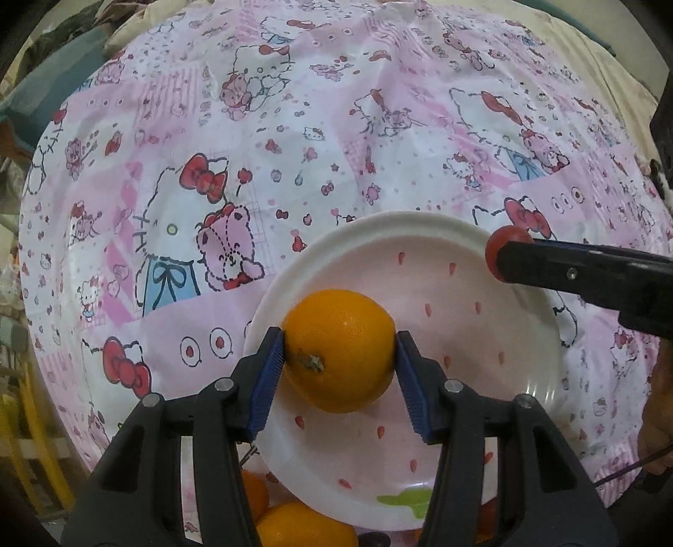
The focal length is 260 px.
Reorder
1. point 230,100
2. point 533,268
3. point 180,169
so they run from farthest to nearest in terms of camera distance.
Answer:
point 230,100 → point 180,169 → point 533,268

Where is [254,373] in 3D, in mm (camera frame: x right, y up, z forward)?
(-29, -36, 83)

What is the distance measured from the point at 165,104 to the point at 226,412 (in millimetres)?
327

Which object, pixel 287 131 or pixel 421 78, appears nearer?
pixel 287 131

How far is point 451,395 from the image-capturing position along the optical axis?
0.07m

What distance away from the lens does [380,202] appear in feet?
0.60

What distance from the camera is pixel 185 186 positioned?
0.578 feet

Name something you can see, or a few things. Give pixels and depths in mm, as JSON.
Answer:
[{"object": "pink plate", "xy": [420, 222], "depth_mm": 159}, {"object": "orange", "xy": [340, 350], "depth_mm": 101}, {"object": "pink cartoon-cat cloth", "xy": [210, 168], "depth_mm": 182}]

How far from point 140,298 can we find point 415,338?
19.2 centimetres

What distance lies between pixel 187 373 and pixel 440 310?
16.9cm

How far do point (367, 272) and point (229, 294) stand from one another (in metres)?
0.09

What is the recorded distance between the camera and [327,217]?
0.17 meters

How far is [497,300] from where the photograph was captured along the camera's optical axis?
0.507 ft

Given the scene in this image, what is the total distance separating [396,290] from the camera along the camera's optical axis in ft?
0.54

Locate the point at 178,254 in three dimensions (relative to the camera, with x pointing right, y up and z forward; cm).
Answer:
(-11.2, 1.1, 15.7)

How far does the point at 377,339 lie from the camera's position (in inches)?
4.17

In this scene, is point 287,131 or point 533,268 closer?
point 533,268

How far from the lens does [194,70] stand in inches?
9.04
